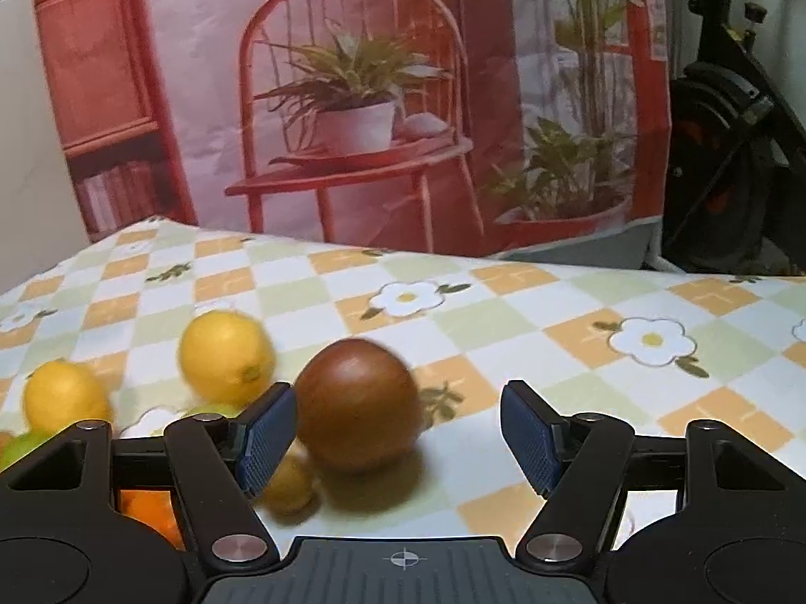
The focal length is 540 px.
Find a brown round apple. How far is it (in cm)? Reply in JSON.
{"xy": [358, 402], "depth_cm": 21.5}
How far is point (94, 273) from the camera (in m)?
0.537
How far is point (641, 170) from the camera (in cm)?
113.8
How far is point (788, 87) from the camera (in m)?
1.066
